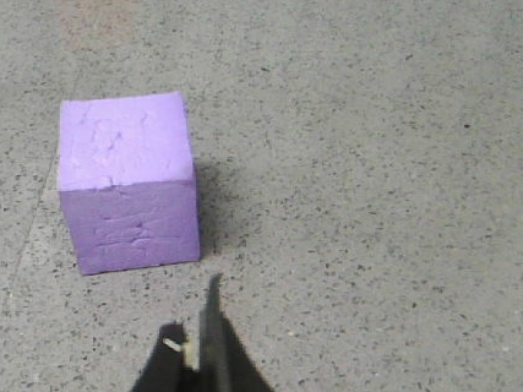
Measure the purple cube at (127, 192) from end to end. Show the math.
Actual size ≈ 8.1 cm
Opposite edges: (120, 98), (133, 267)
Size in the image = √((133 − 120)² + (267 − 98)²) = 169 px
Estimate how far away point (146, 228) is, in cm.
27.2
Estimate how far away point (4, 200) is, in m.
0.330
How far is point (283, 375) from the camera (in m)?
0.252
